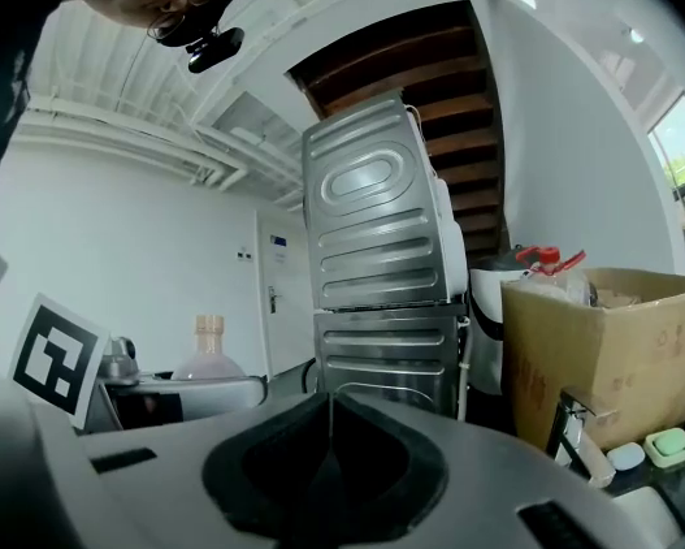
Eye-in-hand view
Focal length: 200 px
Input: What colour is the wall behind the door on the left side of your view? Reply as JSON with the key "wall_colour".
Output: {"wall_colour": "white"}
Input: How far back is the spot at pixel x=293, y=281 relative to the bottle near x=209, y=353, as seen by the camera (centimeters)? Format: JSON
Output: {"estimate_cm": 247.1}
Input: Tell me if the spot at pixel x=350, y=371 is nearer to the camera than 120 centimeters. Format: JSON
Output: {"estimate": true}
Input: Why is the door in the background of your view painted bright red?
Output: It isn't red; the door is white.
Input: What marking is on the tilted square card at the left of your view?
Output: It has a black-and-white blocky square pattern, like a fiducial marker.
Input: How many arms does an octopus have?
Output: Eight arms.
